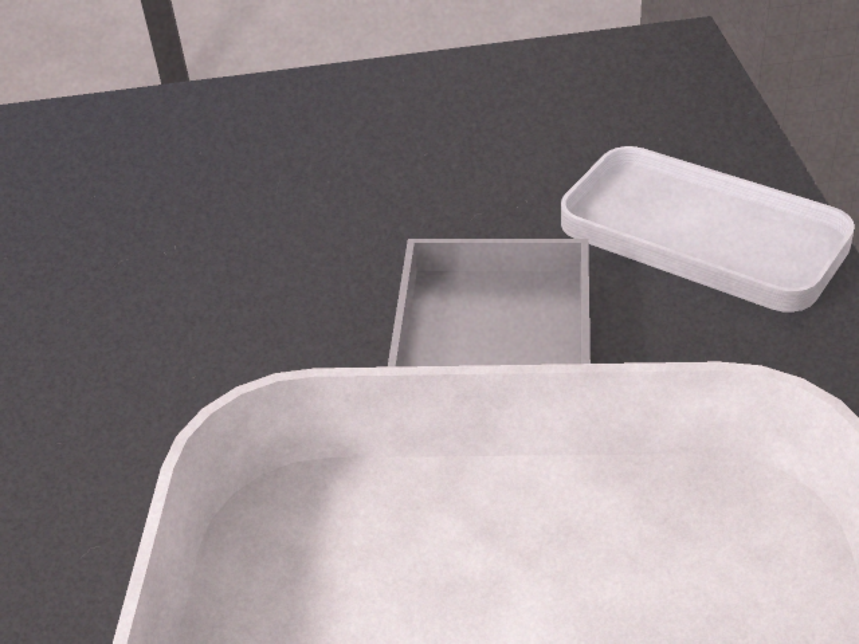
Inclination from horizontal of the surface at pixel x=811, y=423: 90°
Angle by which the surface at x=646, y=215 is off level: 0°
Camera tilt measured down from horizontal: 42°
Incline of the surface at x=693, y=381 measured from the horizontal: 90°
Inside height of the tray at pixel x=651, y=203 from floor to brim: 11 mm
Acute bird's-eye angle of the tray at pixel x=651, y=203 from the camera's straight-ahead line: 51°
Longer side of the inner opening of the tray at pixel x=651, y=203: 137 mm
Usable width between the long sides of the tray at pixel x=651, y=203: 70 mm
